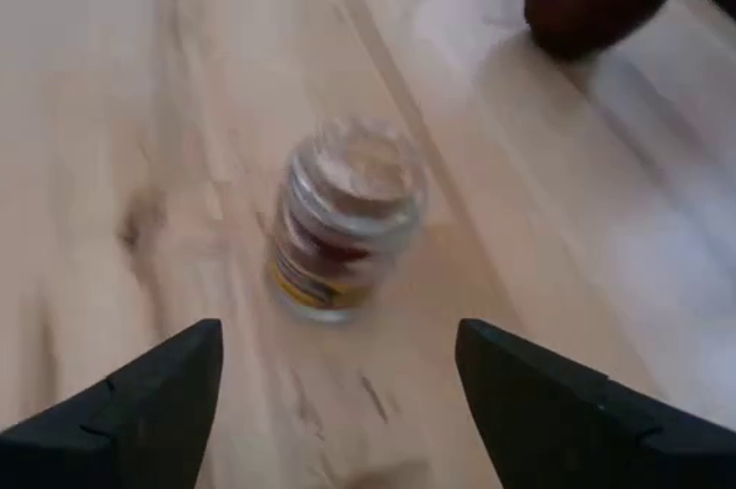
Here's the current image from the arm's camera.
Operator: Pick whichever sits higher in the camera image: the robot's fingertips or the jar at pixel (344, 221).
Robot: the jar at pixel (344, 221)
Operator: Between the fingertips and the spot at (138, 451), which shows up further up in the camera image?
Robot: the fingertips
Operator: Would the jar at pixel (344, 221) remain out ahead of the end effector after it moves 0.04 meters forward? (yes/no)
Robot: no
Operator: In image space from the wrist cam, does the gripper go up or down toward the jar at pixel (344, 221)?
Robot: up
